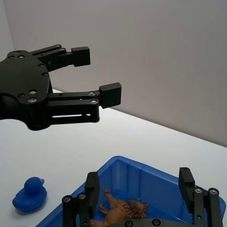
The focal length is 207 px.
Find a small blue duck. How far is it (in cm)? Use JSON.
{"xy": [29, 194], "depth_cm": 32.5}
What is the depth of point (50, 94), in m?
0.156
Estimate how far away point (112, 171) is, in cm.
33.2
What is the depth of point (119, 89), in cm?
17.2
